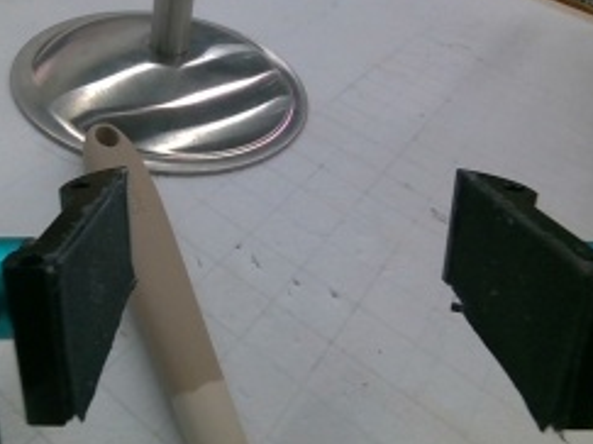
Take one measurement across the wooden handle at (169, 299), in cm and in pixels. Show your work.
Physical span ≈ 1.8 cm
Opposite edges: (136, 312), (191, 292)
Span in the image = √((191 - 136)² + (312 - 292)²) = 59 px
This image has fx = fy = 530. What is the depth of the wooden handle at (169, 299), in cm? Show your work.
Depth = focal length · physical span / span in the image = 530 · 1.8 / 59 = 16.2 cm
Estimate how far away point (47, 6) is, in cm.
31.5
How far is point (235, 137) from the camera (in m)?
0.24
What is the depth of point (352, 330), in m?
0.18
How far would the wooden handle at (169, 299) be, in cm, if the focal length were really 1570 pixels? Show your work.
Depth = focal length · physical span / span in the image = 1570 · 1.8 / 59 = 47.9 cm
